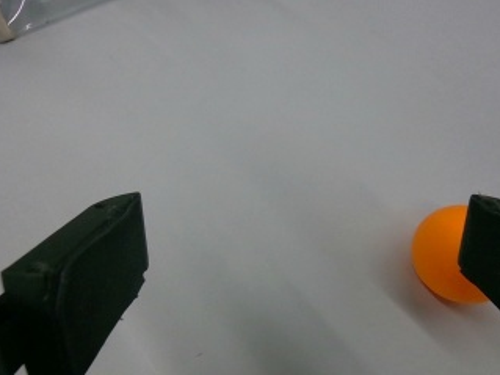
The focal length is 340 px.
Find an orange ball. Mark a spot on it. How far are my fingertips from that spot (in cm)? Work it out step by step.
Where the fingertips would meet: at (300, 212), depth ≈ 11.2 cm
Orange ball: at (436, 239), depth ≈ 13.5 cm
Ahead = object depth − fingertip depth = 13.5 − 11.2 = 2.3 cm
Right of the fingertips ≈ 5.6 cm
Down from the fingertips ≈ 1.3 cm
Straight-line distance = √(ahead² + right² + down²) = √(2.3² + 5.6² + 1.3²) = 6.2 cm
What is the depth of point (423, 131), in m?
0.202
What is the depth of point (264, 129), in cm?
20.0
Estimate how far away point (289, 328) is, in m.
0.142
